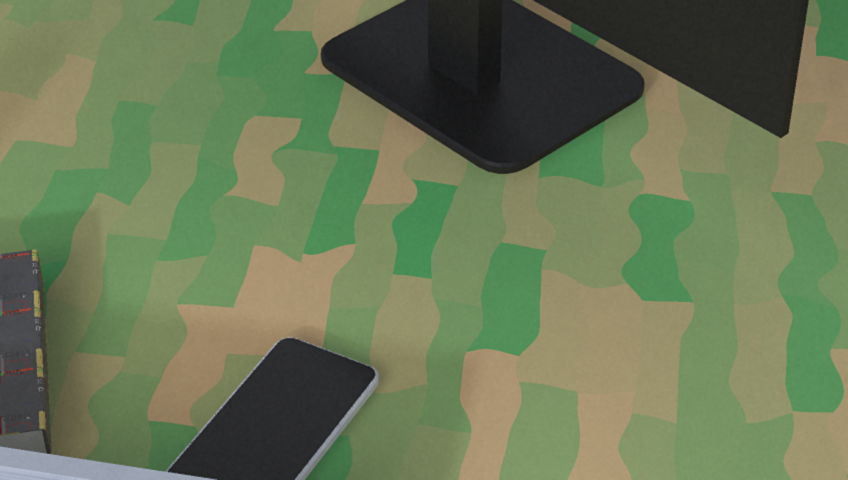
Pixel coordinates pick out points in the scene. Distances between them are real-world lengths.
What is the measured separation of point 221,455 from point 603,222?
0.342 meters

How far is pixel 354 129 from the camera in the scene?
4.556 ft

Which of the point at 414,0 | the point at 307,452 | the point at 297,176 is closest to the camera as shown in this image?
the point at 307,452

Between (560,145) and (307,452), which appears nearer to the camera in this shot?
(307,452)

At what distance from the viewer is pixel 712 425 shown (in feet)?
3.776

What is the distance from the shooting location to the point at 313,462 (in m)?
1.121

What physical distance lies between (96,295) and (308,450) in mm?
215

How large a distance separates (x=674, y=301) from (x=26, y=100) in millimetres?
532

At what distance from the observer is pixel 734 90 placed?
4.028ft

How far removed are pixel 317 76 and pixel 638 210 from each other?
0.291 meters

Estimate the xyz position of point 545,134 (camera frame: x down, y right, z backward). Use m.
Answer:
(-0.079, 0.091, -1.366)

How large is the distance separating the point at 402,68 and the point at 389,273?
231 mm

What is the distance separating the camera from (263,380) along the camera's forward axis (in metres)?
1.173

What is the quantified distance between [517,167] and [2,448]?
46.5 cm

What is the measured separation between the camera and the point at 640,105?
140.9 centimetres

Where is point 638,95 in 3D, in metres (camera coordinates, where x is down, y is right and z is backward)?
(-0.111, 0.165, -1.409)

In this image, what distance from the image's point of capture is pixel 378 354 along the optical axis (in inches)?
47.33

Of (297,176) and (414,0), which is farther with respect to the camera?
(414,0)

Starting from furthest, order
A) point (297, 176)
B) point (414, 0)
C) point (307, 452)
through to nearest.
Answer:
point (414, 0), point (297, 176), point (307, 452)

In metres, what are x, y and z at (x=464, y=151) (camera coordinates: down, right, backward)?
(-0.065, 0.030, -1.354)

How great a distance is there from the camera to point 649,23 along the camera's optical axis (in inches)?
49.63

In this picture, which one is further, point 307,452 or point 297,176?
point 297,176

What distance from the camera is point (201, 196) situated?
132.9cm
